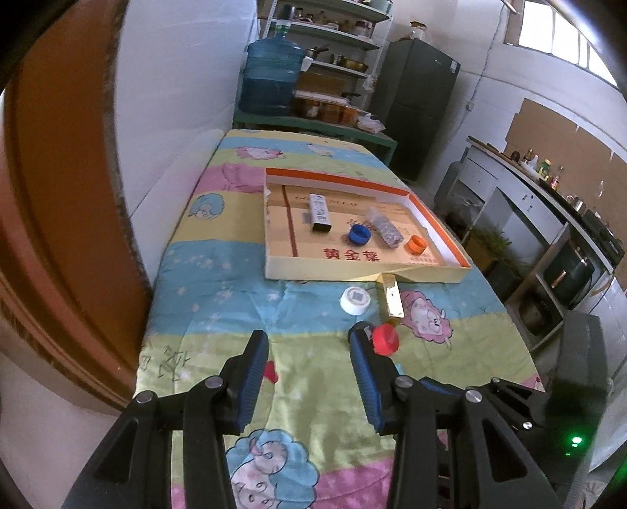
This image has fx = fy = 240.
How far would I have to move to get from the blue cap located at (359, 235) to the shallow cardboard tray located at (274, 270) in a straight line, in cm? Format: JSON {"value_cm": 15.2}
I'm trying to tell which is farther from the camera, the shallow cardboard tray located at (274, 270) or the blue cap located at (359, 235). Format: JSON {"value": "blue cap"}
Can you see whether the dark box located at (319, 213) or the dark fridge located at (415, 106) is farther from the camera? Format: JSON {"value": "dark fridge"}
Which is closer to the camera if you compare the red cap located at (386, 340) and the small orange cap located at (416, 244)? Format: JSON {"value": "red cap"}
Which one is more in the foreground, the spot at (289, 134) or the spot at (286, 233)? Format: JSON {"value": "spot at (286, 233)"}
